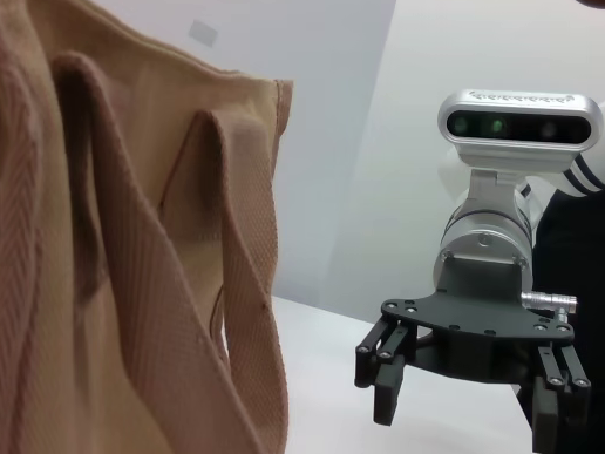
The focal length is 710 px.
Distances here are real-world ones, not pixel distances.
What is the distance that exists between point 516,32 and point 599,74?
214 millimetres

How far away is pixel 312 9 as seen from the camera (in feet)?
2.62

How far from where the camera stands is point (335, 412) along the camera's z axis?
0.58 m

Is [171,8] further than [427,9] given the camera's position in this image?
No

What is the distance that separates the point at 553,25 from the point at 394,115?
413 millimetres

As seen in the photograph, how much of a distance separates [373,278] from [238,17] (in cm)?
108.0

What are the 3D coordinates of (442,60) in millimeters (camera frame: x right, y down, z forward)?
(332, -395, 1684)

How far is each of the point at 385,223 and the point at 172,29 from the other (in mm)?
1048

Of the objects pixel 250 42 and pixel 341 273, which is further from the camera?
pixel 341 273

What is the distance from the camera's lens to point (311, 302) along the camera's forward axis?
86.9 centimetres

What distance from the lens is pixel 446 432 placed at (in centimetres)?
59.8

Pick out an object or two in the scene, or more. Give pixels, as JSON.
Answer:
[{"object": "bag", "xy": [92, 282]}]

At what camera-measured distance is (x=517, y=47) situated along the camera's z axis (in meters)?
1.66

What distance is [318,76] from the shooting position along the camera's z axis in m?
0.81

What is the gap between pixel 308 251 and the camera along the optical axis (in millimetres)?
856

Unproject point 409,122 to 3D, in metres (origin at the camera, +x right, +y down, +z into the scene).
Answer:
(0.259, -0.253, 1.715)

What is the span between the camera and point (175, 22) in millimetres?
803

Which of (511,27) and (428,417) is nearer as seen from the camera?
(428,417)
